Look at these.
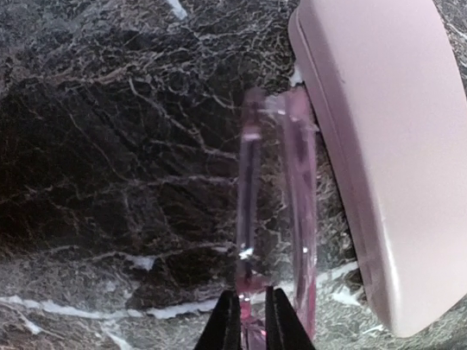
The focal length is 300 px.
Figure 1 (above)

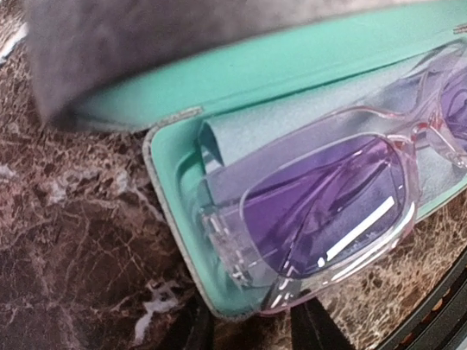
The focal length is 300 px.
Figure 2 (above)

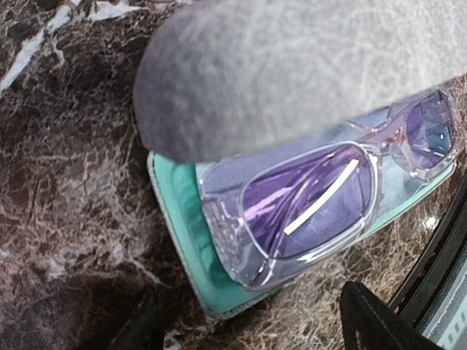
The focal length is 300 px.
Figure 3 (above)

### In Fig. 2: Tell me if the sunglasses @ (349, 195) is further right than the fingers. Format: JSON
{"answer": true}

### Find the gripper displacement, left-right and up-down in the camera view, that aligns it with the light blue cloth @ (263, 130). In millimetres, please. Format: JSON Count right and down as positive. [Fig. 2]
{"right_mm": 2, "down_mm": -58}

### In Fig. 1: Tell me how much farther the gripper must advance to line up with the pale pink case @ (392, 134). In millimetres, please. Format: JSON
{"answer_mm": 30}

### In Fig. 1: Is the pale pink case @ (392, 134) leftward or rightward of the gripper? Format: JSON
{"answer": "right"}

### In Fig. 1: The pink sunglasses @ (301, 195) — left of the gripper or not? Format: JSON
{"answer": false}

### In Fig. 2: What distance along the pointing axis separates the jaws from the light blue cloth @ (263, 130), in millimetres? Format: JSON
{"answer_mm": 11}

